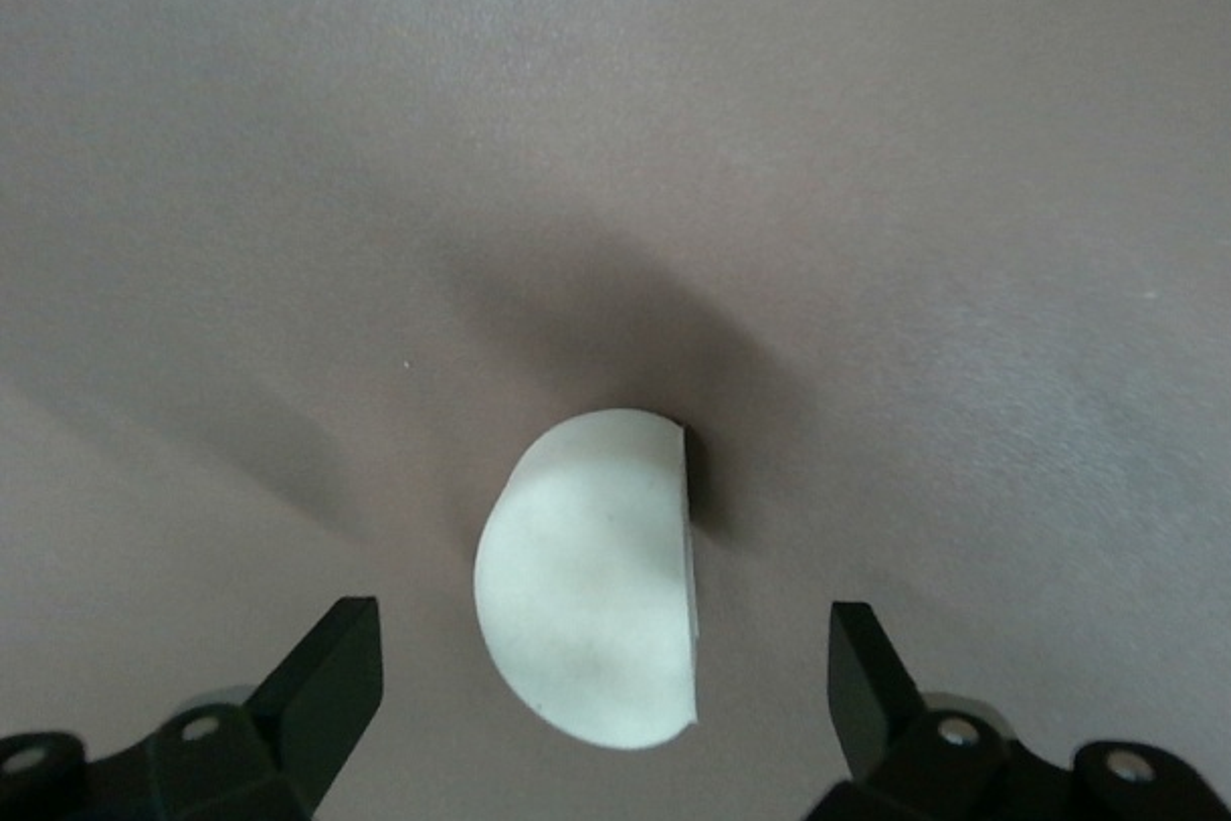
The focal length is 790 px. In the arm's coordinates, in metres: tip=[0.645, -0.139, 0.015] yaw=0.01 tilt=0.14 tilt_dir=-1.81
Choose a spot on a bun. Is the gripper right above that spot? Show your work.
Bun: at (591, 579)
Spot straight below the gripper: (603, 648)
Gap right in the image ≈ -0.001 m
Gap up in the image ≈ 0.022 m
Image right, in the arm's axes = (cos(yaw), sin(yaw)) = (cos(0.01), sin(0.01)) = (1.000, 0.010)
Image up, in the arm's axes = (-sin(yaw), cos(yaw)) = (-0.010, 1.000)
Move = gap right × image right + gap up × image up = -0.001 × (1.000, 0.010) + 0.022 × (-0.010, 1.000) = (-0.001, 0.022) m
New position = tip + move = (0.645, -0.139) + (-0.001, 0.022) = (0.644, -0.117) m
Distance to move = √((-0.001)² + 0.022²) = 0.022 m
Lined up (within 0.02 m)? 0.022 ≥ 0.02, so no
